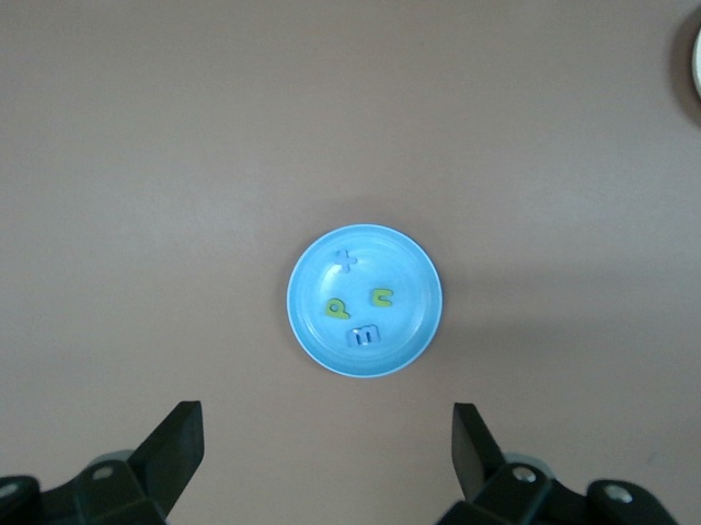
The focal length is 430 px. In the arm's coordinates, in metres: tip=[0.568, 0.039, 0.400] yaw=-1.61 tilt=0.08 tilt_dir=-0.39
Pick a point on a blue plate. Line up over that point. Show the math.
Blue plate: pixel (413, 319)
Where the gripper would land: (339, 309)
Error right in the picture ≈ 0.099 m
Error up in the picture ≈ -0.016 m
Picture right, in the arm's axes = (cos(yaw), sin(yaw)) = (cos(-1.61), sin(-1.61)) = (-0.039, -0.999)
Picture up, in the arm's axes = (-sin(yaw), cos(yaw)) = (0.999, -0.039)
Move = error right × picture right + error up × picture up = 0.099 × (-0.039, -0.999) + (-0.016) × (0.999, -0.039) = (-0.020, -0.098) m
Target = tip + move = (0.568, 0.039) + (-0.020, -0.098) = (0.548, -0.059) m
Length of the move = √((-0.020)² + (-0.098)²) = 0.100 m
Lined up already (within 0.02 m)? 0.100 ≥ 0.02, so no
